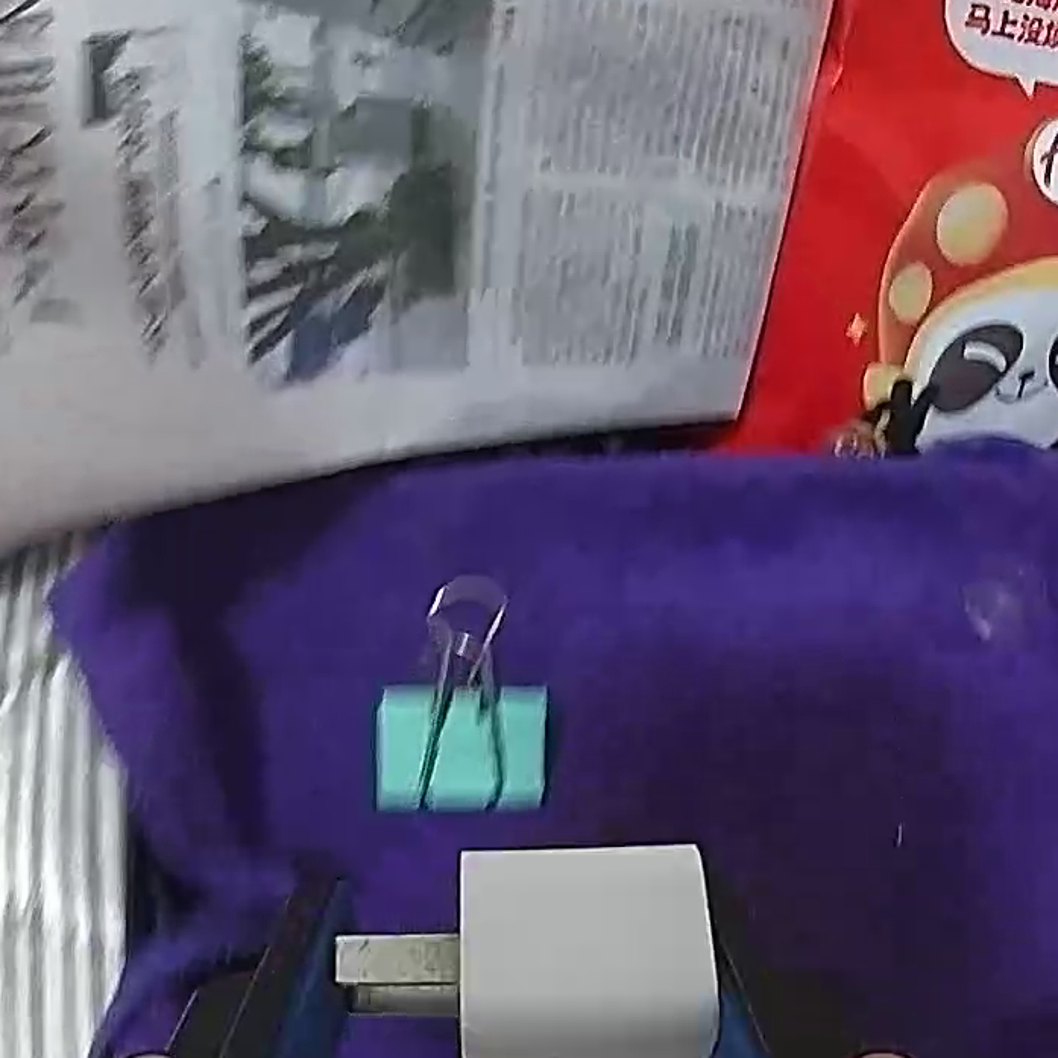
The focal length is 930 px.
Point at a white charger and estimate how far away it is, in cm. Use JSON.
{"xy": [583, 969], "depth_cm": 9.5}
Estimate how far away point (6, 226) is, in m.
0.161
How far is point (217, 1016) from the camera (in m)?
0.089
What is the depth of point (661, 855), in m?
0.103
